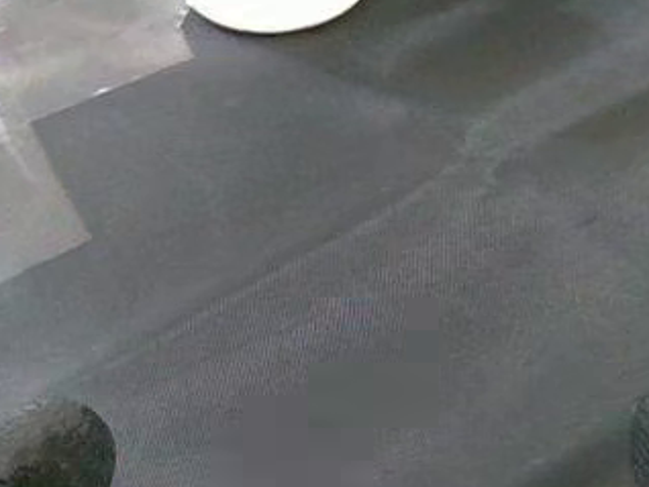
1. How far is the surface at (x=456, y=194) from where the picture was taken? (in centimetres)
approximately 18.4 cm
2. Depth check: which is nearer the camera, the surface at (x=266, y=294) or the surface at (x=258, y=96)?
the surface at (x=266, y=294)
3. From this vantage point, how far off is the surface at (x=188, y=335)? (in centimetres)
approximately 16.4 cm
